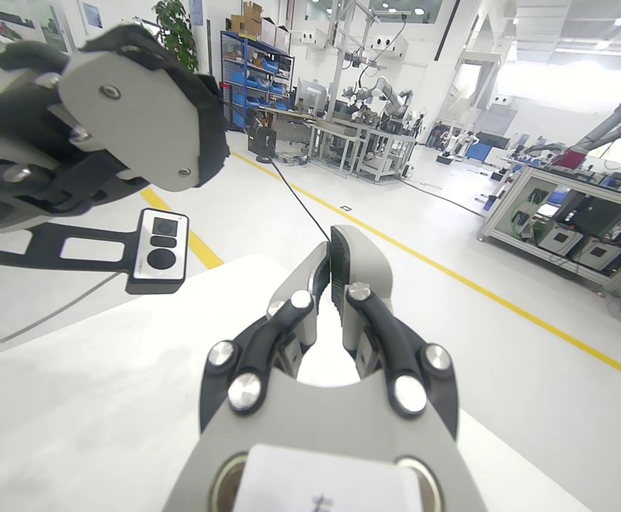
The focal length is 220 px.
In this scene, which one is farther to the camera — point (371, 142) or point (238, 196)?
point (371, 142)

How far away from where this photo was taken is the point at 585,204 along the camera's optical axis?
2.289 meters

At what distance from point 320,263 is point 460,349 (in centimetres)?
154.6

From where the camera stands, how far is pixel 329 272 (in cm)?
11.8

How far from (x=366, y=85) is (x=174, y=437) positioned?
16.030ft

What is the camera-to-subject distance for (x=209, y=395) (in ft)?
0.199

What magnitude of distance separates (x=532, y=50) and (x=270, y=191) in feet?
23.289

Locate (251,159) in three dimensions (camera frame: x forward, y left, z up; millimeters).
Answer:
(3484, 1255, 1300)

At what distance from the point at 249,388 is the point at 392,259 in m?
1.983

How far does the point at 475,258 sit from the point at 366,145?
259.0cm

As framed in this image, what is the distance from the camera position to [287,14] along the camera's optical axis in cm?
558.6

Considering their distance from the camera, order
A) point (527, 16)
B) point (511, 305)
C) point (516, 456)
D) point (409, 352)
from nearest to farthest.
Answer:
point (409, 352) < point (516, 456) < point (511, 305) < point (527, 16)

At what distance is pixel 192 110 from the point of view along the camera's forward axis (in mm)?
98

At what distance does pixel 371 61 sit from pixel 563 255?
412.8cm

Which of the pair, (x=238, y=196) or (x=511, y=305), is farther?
(x=238, y=196)

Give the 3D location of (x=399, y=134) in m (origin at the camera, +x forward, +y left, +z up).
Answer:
(3.825, -1.241, 1.867)

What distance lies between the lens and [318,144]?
4.320 metres

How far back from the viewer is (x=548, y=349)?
141.7 cm

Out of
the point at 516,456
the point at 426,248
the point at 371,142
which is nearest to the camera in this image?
the point at 516,456

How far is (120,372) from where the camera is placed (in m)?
0.287

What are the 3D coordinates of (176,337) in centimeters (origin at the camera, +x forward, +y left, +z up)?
(34.2, 24.1, -15.5)

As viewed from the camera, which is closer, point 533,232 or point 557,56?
point 533,232

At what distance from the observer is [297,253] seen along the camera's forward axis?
1727mm
